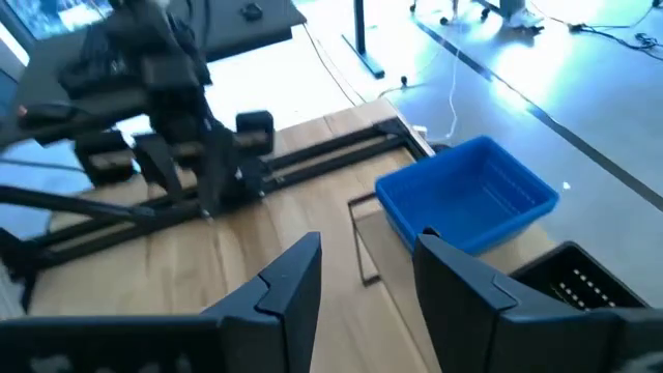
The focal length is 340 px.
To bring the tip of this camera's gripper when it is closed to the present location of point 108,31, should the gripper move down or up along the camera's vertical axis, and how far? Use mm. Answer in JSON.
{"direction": "up", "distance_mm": 164}

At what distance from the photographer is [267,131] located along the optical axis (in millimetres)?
380

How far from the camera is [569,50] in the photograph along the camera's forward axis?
2.536m

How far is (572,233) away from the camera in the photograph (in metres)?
1.531

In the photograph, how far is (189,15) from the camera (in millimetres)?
885

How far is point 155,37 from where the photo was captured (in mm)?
317

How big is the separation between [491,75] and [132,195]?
97.36 inches

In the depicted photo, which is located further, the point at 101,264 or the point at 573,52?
the point at 573,52

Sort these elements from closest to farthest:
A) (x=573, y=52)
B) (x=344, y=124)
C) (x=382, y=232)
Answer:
(x=382, y=232)
(x=344, y=124)
(x=573, y=52)

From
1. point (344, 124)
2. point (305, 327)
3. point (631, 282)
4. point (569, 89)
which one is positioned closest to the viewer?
point (305, 327)

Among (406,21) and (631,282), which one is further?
(406,21)

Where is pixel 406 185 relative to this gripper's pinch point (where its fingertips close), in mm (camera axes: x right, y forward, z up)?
(70, 276, 21)

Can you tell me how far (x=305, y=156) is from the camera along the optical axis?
70.0 centimetres

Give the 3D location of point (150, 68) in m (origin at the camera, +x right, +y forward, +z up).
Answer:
(-0.175, 0.313, 0.112)

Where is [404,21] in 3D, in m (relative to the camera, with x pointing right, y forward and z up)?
(0.629, 3.076, 1.537)

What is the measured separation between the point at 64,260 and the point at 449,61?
8.706 ft

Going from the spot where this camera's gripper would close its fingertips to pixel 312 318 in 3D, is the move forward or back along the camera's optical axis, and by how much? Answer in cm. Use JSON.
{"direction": "back", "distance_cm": 2.5}

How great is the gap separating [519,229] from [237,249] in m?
0.441

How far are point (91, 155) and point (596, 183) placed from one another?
2.107 meters

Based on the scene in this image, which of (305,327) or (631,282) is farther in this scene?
(631,282)

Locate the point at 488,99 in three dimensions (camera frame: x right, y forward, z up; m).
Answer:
(1.024, 2.246, 0.592)

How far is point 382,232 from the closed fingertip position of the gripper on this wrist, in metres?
0.303

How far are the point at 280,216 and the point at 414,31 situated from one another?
282.6cm

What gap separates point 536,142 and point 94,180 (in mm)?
2166

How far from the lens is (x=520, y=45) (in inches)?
104.23

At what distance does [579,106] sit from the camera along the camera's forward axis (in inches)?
83.73

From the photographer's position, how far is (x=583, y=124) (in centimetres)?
201.2
